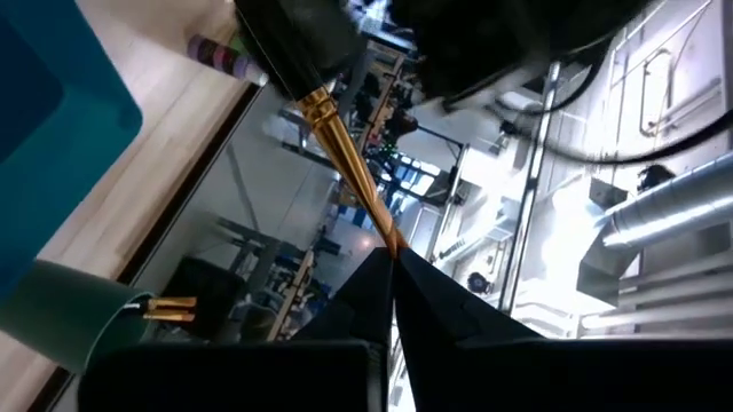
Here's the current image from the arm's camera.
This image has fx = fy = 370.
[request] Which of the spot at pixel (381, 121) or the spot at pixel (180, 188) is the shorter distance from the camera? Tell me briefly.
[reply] The spot at pixel (180, 188) is in front.
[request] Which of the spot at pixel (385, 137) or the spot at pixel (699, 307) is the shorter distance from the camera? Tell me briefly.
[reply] The spot at pixel (699, 307) is in front.
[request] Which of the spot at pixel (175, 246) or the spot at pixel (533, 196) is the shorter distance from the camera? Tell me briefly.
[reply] The spot at pixel (175, 246) is in front.
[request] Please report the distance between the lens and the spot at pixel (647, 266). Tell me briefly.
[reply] The depth is 2.51 metres.
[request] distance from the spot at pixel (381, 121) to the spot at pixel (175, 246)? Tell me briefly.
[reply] About 2.22 metres apart.
